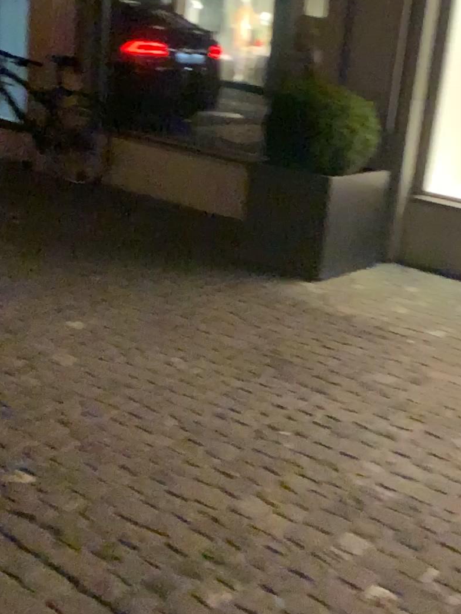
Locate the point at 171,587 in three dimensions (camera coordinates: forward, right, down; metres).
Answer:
(2.39, -0.15, 0.71)

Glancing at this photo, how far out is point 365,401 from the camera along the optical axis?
140 inches

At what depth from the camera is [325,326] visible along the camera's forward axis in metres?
4.36

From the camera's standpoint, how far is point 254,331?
4242mm

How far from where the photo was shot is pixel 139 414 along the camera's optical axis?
334cm

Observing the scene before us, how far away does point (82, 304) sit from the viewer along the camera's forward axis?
173 inches

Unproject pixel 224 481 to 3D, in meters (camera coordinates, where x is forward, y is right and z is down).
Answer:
(2.91, -0.02, 0.54)

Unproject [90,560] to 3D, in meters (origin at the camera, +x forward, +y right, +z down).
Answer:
(2.48, -0.36, 0.66)

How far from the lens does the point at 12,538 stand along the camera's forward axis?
256 centimetres

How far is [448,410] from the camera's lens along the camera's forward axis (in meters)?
3.51

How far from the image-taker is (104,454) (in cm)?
304

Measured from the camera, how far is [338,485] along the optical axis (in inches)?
115
